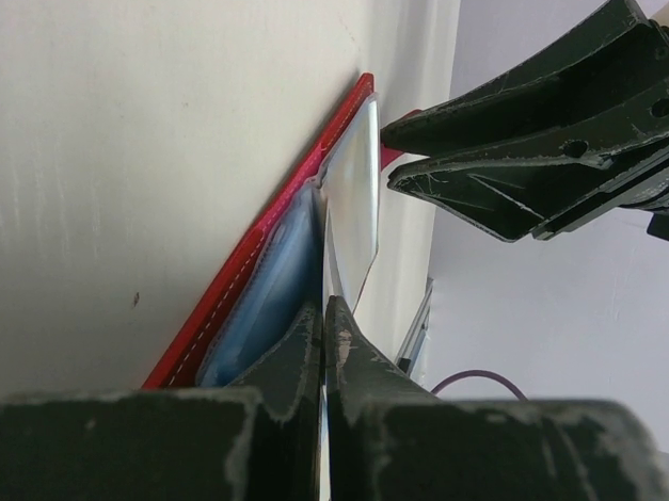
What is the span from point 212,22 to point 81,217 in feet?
0.162

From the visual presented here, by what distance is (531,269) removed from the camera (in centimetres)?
59.7

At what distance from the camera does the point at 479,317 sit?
0.638 m

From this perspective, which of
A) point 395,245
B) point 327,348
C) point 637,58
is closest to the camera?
point 327,348

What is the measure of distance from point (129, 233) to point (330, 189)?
0.293 ft

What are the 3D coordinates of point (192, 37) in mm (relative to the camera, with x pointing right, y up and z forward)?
(-27, 41, 87)

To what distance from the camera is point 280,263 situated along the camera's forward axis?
0.125 m

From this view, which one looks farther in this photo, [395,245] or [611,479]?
[395,245]

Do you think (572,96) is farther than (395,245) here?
No

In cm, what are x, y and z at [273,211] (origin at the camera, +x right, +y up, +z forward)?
(-1.7, 1.1, 12.9)

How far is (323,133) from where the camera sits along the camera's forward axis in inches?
6.11

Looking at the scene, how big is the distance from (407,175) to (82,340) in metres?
0.164

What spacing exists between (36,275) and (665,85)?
0.214 m

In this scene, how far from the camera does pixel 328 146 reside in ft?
0.516

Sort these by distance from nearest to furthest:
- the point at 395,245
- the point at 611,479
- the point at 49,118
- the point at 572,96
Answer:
the point at 611,479 → the point at 49,118 → the point at 572,96 → the point at 395,245

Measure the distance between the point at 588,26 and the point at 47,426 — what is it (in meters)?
0.249

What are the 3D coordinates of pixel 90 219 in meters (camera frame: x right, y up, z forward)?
(-0.038, 0.005, 0.071)

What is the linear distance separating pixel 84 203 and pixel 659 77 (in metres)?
0.223

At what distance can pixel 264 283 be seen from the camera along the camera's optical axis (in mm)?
119

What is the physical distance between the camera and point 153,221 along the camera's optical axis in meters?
0.084

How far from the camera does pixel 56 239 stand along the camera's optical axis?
66mm

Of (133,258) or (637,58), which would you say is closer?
(133,258)

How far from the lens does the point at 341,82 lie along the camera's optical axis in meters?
0.169
